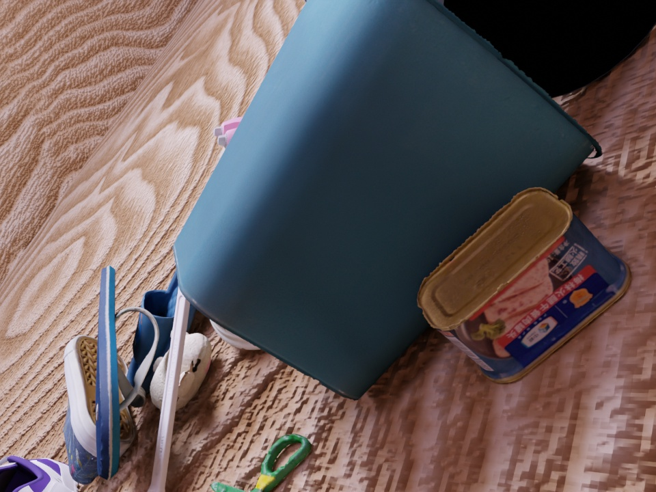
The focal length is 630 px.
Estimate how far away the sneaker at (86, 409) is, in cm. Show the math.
Edges: (87, 335), (87, 484)
Real size parallel to the image plane ≈ 17.9 cm
Size in the image = 484 - 335 = 149 px
Depth = focal length * real size / size in the image = 630 * 17.9 / 149 = 75.7 cm
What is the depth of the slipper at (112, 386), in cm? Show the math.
Edges: (112, 267), (106, 479)
Real size parallel to the image plane ≈ 22.2 cm
Size in the image = sqrt((112 - 106)^2 + (479 - 267)^2) = 212 px
Depth = focal length * real size / size in the image = 630 * 22.2 / 212 = 66.0 cm
